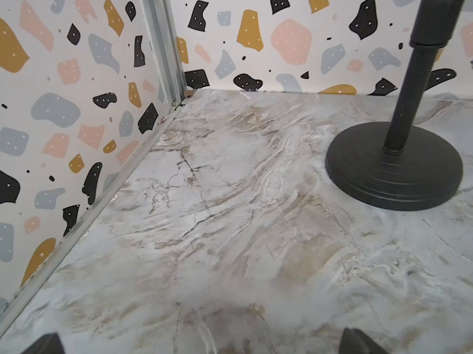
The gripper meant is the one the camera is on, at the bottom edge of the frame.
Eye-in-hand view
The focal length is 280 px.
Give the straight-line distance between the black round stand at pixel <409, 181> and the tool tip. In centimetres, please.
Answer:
24.7 cm
